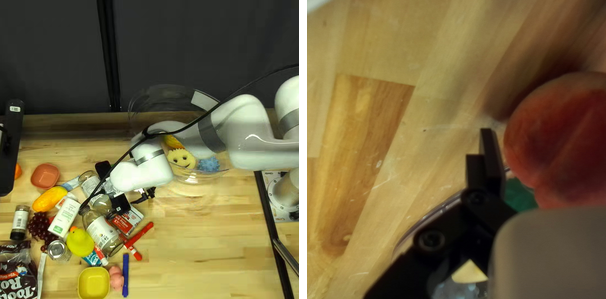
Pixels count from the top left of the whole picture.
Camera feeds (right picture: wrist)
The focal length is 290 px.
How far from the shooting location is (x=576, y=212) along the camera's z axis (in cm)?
7.7

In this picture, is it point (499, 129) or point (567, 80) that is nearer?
point (567, 80)

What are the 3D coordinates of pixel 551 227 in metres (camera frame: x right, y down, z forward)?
(0.023, 0.019, 0.073)

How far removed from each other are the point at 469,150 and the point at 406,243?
0.402 ft

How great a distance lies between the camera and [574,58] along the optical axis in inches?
6.10

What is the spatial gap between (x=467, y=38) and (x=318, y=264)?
0.748ft

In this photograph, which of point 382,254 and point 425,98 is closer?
point 425,98

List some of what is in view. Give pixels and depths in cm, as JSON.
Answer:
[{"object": "peach", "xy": [580, 152], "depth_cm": 12.9}]

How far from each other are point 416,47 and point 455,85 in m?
0.030

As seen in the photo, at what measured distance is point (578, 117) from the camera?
0.423ft

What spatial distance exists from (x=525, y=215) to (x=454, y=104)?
8.8 centimetres

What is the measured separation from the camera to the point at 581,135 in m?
0.129

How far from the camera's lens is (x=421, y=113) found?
15.0 cm

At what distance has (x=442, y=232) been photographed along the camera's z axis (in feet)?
0.308

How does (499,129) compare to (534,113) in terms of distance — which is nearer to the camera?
(534,113)

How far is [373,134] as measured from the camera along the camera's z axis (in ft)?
0.494

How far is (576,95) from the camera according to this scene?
0.131m

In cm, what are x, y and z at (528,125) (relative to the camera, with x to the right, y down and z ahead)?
(3.5, -1.1, 14.1)
